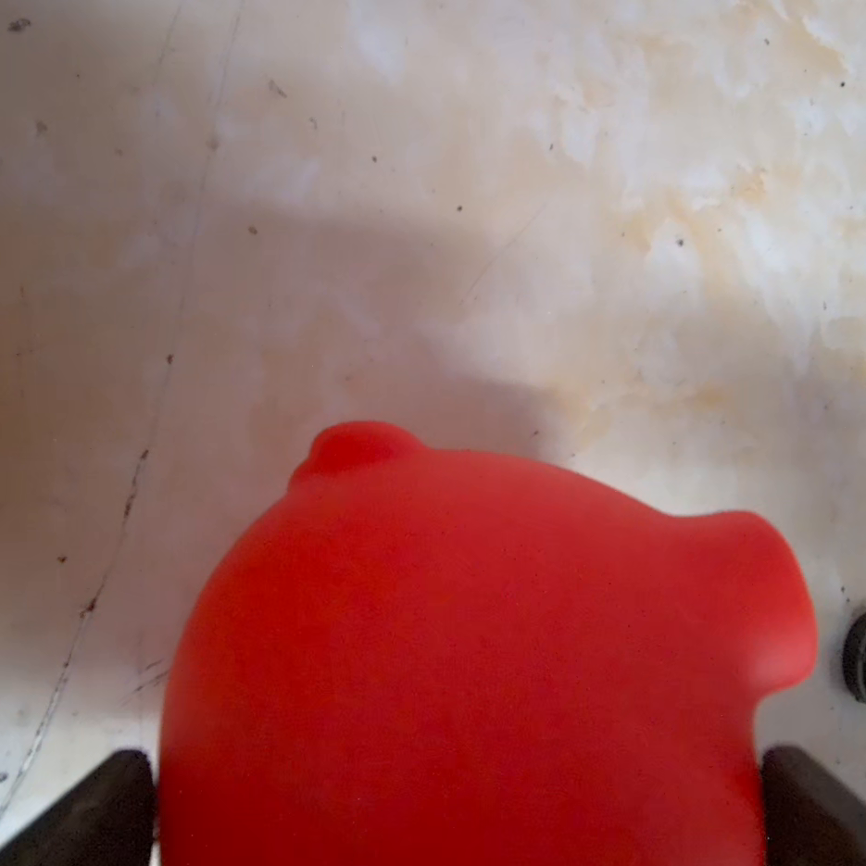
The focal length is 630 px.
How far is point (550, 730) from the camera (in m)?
0.074
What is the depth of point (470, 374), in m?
0.176
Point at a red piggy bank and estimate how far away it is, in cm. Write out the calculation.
Location: (482, 657)
Opposite edges: (165, 703), (751, 727)
Apparent size = sqrt((751 - 165)**2 + (727 - 703)**2) = 586 px
True size ~ 7.7 cm
Depth = focal length * true size / apparent size = 630 * 7.7 / 586 = 8.3 cm
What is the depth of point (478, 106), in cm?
17.6
